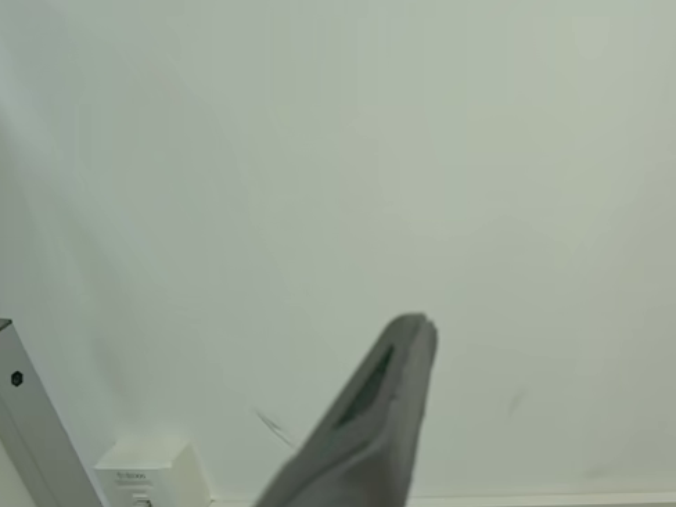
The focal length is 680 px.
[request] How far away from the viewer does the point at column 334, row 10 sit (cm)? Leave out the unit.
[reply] 58.2
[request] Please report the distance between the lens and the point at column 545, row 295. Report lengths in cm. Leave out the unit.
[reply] 61.4
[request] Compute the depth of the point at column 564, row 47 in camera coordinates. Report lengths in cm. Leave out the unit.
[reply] 52.5
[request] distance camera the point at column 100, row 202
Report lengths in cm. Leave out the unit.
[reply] 73.3
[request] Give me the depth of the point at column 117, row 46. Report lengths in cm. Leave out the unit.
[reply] 66.2
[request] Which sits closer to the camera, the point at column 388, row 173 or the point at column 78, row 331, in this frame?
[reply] point at column 388, row 173
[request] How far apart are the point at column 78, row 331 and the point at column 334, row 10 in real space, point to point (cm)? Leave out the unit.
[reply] 44.3
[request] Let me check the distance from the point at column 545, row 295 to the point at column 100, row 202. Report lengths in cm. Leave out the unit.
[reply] 42.9
